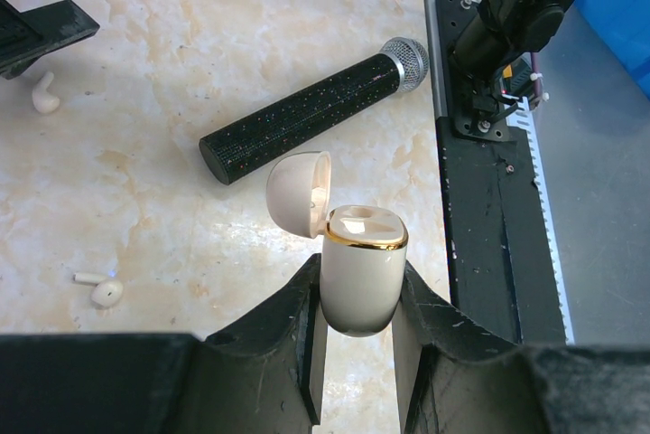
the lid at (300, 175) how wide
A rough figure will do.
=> 2 centimeters
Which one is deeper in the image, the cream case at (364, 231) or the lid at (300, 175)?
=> the lid
